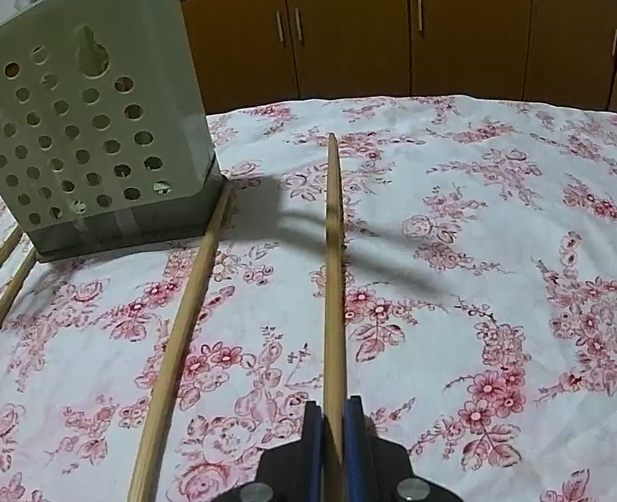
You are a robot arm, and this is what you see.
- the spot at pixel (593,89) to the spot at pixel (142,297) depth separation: 1003 mm.
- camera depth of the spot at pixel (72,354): 163 mm.
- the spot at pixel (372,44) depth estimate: 1223 mm.
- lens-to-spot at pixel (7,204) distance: 198 mm.
